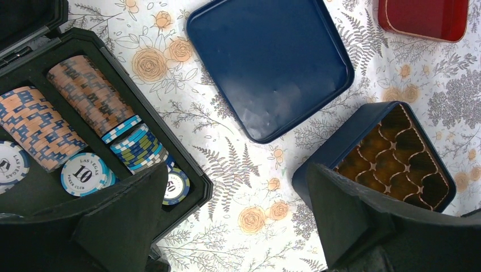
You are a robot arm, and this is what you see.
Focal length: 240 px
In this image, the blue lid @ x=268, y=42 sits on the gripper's right.
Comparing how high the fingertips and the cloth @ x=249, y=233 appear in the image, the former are higher.
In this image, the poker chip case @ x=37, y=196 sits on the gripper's left.
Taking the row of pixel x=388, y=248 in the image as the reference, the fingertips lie above it.
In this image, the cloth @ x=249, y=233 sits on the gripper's right.
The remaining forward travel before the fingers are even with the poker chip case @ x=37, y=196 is 2 cm.
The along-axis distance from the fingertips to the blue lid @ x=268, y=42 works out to 22 cm.
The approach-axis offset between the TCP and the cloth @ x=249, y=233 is 3 cm.
